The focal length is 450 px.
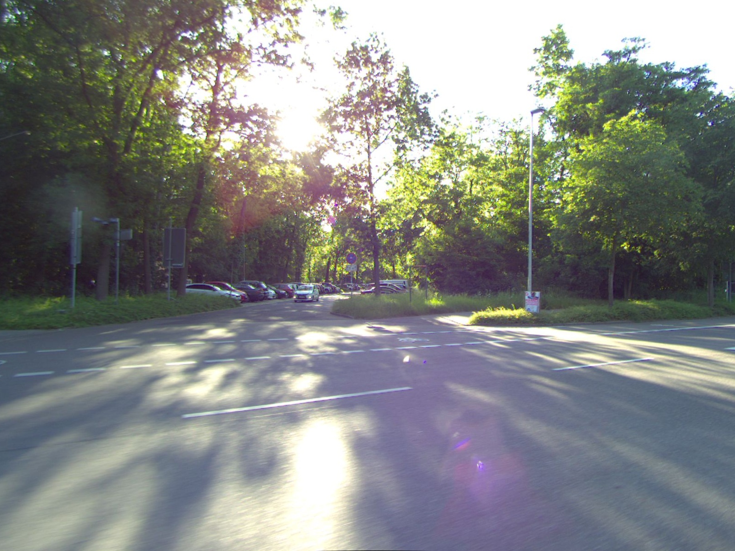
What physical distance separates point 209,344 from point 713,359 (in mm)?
10378

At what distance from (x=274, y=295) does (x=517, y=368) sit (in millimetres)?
37645

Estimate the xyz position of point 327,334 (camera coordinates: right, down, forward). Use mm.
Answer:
(-1108, 1563, 12501)

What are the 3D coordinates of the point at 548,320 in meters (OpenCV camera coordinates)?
(7.26, 1.74, 17.98)

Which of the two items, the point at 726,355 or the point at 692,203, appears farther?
the point at 692,203

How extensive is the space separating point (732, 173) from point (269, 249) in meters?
55.9

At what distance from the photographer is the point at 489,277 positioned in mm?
34734

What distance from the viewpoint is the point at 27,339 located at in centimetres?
1109

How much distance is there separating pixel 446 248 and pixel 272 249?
127ft

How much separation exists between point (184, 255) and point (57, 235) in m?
6.40

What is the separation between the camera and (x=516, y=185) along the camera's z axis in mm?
41523

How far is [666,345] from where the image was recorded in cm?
1045

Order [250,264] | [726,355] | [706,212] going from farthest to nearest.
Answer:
[250,264], [706,212], [726,355]

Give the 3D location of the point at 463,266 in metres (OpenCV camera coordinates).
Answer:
(7.05, -0.65, 33.18)

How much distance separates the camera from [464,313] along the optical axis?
2074 centimetres

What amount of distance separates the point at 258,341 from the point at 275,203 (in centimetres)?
5953

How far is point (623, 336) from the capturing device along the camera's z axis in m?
12.1

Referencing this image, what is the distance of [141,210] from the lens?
92.0ft

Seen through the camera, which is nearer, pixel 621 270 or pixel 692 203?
pixel 692 203

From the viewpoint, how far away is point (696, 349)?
9.68m

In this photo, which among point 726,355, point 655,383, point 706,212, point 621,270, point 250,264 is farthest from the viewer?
point 250,264

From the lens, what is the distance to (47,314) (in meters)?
15.4

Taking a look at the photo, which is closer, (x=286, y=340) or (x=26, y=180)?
(x=286, y=340)
